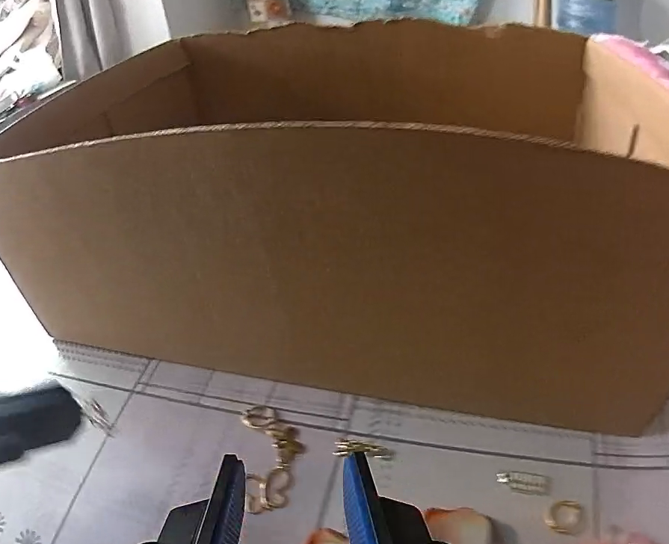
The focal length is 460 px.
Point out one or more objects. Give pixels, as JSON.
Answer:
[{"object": "ring clasp", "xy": [288, 445]}]

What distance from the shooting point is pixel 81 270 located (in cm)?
17.1

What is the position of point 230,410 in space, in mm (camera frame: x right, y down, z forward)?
(-43, 57, 180)

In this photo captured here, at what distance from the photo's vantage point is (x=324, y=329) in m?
0.158

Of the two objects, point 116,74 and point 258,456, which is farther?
point 116,74

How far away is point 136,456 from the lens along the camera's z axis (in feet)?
0.541

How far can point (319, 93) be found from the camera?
31.7 centimetres

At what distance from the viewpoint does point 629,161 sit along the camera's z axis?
0.089m

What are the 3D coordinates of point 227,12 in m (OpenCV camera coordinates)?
(-0.452, -1.228, 1.851)

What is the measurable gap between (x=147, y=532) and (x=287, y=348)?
0.088 m

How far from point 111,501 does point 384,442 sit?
111mm

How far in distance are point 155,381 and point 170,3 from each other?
1826 mm

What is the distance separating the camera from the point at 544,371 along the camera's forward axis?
141 mm

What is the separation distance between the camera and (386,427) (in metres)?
0.169

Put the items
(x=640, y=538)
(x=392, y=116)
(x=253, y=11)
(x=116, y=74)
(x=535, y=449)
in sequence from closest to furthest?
1. (x=640, y=538)
2. (x=535, y=449)
3. (x=116, y=74)
4. (x=392, y=116)
5. (x=253, y=11)

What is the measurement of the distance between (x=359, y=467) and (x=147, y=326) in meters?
0.121

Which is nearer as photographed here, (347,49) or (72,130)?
(72,130)

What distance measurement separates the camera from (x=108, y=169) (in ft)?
0.426
